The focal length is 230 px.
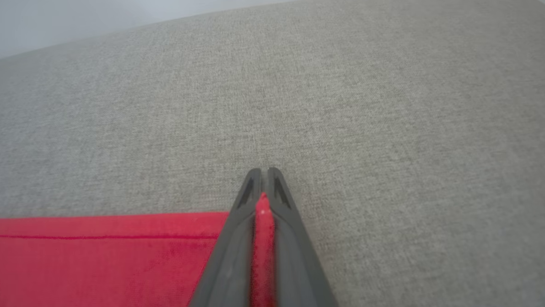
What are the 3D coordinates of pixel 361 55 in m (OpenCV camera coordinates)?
(0.057, -0.063, 0.147)

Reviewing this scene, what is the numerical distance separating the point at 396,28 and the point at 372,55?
0.04 m

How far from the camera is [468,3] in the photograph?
18.7 cm

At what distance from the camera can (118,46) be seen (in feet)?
0.61

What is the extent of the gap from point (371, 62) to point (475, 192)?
0.09 metres

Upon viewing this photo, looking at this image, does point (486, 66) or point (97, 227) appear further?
point (486, 66)

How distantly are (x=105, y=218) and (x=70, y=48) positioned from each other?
0.19 m

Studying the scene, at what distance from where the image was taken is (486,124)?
110 millimetres

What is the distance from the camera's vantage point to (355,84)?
0.13 meters

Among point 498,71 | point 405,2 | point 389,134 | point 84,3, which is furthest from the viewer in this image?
point 84,3

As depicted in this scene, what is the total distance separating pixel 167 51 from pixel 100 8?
267 millimetres

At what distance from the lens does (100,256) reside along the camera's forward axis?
0.09 m

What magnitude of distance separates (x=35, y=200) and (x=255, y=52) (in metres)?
0.15

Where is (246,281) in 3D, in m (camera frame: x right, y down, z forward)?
(-0.007, 0.035, 0.059)

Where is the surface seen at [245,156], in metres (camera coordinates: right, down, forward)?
(-0.013, 0.001, 0.109)

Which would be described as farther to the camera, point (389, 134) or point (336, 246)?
point (389, 134)

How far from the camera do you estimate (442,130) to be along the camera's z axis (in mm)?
110

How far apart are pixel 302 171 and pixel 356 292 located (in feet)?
0.17

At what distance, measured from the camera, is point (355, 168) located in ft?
0.33

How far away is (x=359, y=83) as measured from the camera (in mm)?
132

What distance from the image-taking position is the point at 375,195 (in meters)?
0.09

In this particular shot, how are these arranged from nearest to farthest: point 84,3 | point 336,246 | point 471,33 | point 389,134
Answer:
point 336,246
point 389,134
point 471,33
point 84,3

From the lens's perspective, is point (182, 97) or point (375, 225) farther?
point (182, 97)
